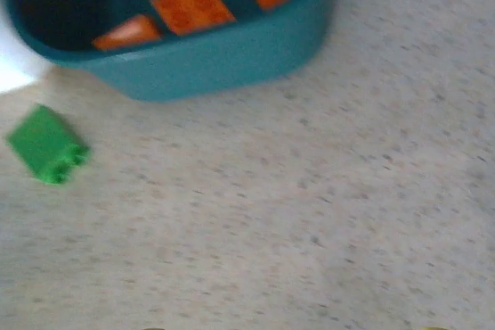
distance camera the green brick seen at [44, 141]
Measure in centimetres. Roughly 20.6 centimetres.
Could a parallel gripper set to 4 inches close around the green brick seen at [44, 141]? Yes.
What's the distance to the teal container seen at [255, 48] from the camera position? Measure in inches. Roughly 6.2 inches.
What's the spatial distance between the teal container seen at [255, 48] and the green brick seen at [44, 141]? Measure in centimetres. Roughly 14.3 centimetres.
